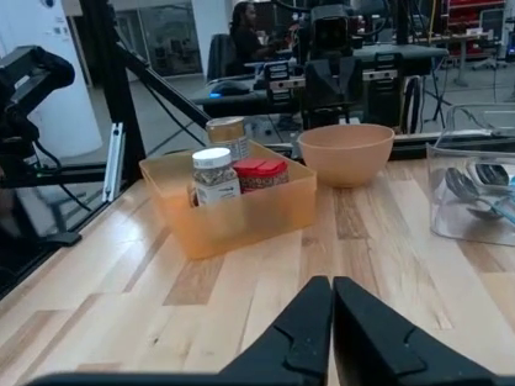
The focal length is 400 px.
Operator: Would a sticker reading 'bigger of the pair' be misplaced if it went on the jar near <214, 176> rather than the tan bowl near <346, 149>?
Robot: Yes
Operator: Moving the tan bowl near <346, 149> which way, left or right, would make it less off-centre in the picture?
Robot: Left
